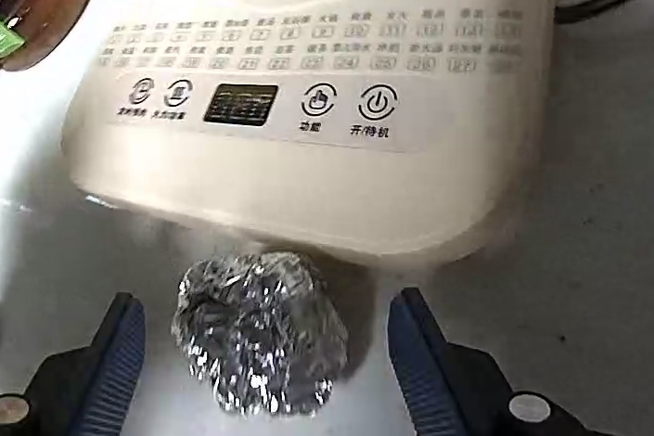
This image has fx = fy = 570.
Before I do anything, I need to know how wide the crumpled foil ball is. I'd say 0.043 m.
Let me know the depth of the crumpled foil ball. Somewhere near 0.129 m.
